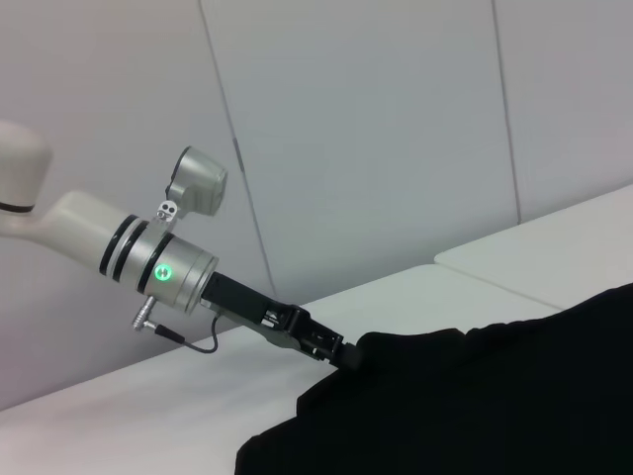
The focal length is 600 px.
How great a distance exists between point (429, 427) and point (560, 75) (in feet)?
2.081

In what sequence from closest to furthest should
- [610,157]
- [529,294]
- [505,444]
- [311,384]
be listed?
1. [505,444]
2. [311,384]
3. [529,294]
4. [610,157]

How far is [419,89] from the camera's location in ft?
2.709

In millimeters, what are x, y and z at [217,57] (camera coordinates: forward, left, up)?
(736, 128, 222)

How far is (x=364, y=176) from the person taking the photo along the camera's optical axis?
2.731ft

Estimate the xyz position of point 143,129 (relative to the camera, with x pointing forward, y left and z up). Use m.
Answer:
(0.731, 0.216, 0.134)

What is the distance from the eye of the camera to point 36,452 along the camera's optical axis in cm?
56.4

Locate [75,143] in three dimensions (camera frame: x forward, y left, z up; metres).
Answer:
(0.712, 0.290, 0.112)

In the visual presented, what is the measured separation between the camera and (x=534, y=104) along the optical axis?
0.885 metres

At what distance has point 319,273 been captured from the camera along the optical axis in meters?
0.849

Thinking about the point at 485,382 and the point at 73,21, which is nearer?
the point at 485,382

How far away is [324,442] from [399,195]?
0.460m

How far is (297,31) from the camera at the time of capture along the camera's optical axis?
758 mm

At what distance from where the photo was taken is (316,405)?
52.5 centimetres

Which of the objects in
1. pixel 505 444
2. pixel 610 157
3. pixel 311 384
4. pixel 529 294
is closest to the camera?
pixel 505 444

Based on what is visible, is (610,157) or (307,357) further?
(610,157)

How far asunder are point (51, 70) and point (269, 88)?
252 mm

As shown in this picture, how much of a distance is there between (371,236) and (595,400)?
0.451 m

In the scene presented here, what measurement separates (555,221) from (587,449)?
1.740 feet

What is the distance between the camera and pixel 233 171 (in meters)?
0.777

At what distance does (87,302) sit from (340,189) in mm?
356

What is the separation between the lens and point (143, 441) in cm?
54.3

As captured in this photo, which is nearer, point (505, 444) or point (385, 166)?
point (505, 444)
